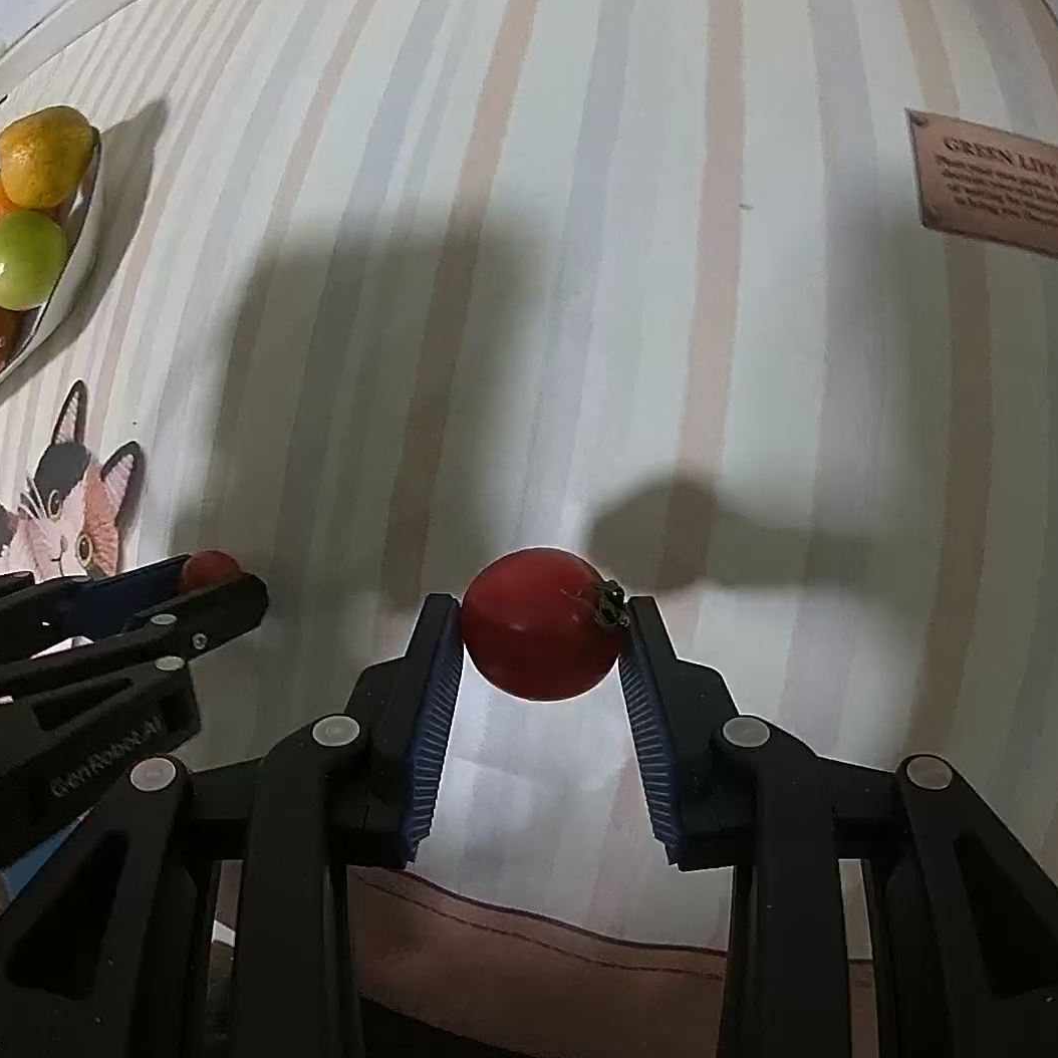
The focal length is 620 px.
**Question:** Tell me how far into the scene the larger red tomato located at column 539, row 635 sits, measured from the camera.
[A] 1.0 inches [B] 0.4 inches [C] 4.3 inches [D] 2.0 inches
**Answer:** [C] 4.3 inches

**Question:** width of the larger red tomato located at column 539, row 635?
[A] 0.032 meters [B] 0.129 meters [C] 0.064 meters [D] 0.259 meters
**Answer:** [A] 0.032 meters

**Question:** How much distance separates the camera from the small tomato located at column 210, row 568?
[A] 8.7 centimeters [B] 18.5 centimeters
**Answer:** [B] 18.5 centimeters

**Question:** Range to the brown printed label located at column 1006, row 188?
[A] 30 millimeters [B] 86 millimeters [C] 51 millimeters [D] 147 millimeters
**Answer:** [D] 147 millimeters

